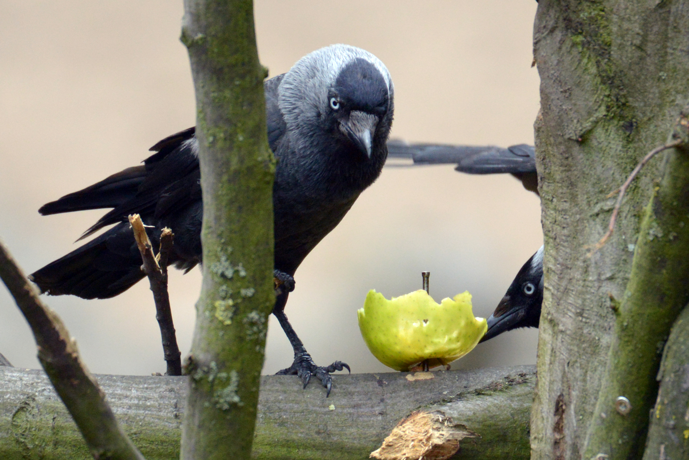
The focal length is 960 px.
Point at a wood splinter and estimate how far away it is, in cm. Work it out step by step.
Location: (159, 288)
Edge pixels: (137, 214), (175, 374)
Apparent span = sqrt((175 - 137)^2 + (374 - 214)^2) = 164 px
Physical span: about 8.8 cm
Distance = focal length * physical span / apparent span = 960 * 8.8 / 164 = 51.5 cm
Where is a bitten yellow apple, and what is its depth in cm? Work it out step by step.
Location: (419, 329)
Edge pixels: (360, 327), (486, 329)
Apparent span = sqrt((486 - 360)^2 + (329 - 327)^2) = 126 px
Physical span: about 6.8 cm
Distance = focal length * physical span / apparent span = 960 * 6.8 / 126 = 51.8 cm
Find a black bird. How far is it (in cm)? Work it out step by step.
Location: (304, 191)
Edge pixels: (42, 290), (392, 105)
Apparent span = sqrt((392 - 42)^2 + (290 - 105)^2) = 396 px
Physical span: about 24.7 cm
Distance = focal length * physical span / apparent span = 960 * 24.7 / 396 = 59.9 cm
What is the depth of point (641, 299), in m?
0.357
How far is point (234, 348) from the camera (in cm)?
35.4
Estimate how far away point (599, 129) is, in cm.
41.5
